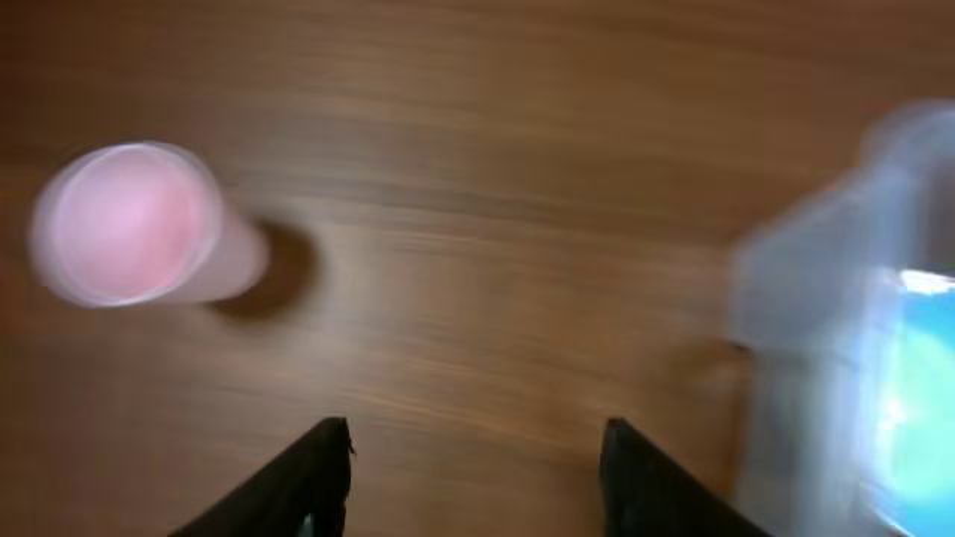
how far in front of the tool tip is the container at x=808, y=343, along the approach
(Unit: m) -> 0.169 m
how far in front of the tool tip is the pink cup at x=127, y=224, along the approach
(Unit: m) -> 0.174 m
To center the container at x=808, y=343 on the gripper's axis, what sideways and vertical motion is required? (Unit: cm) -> 19.8 cm right and 9.4 cm down
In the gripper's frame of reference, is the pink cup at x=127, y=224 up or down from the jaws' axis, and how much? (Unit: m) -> 0.021 m down
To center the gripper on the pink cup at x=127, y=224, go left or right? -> Left
